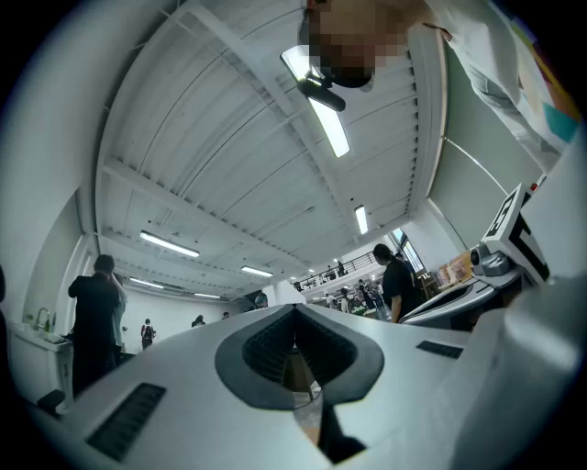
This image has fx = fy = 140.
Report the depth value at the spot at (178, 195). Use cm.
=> 171.4 cm
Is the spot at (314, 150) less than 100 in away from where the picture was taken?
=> yes
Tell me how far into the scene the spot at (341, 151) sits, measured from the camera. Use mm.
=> 1395 mm
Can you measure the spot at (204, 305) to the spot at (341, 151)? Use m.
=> 6.559 m
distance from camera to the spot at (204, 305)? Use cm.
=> 481.9 cm
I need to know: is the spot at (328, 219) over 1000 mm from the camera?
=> yes
